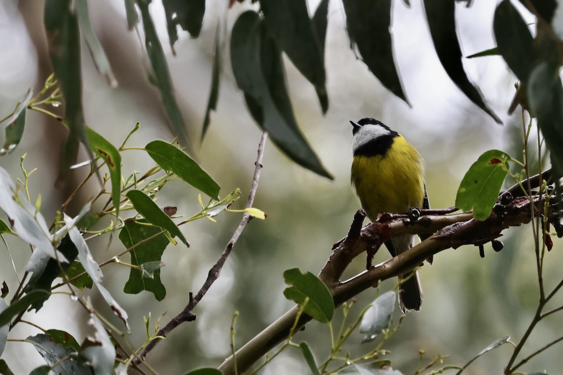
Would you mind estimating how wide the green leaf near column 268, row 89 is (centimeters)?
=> About 3.0 centimeters.
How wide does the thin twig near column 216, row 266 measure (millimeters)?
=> About 7 millimeters.
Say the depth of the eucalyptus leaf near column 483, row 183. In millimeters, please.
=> About 702 millimeters.
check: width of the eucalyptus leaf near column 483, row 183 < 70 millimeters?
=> Yes.
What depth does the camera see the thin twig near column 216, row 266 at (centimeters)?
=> About 78.1 centimeters.
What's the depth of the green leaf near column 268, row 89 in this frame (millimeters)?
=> About 588 millimeters.
